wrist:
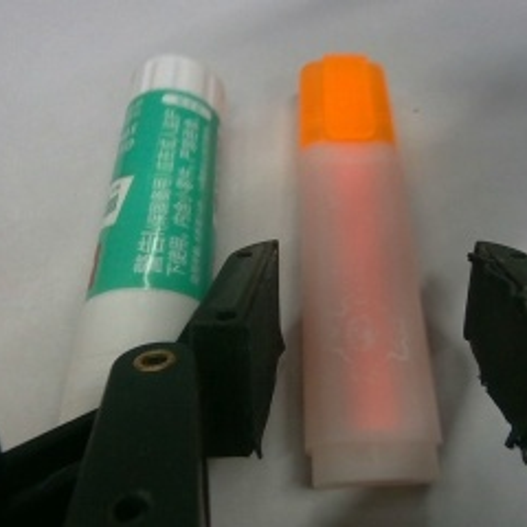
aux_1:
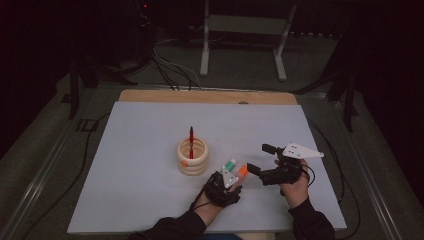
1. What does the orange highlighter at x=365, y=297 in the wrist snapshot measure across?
2.6 centimetres
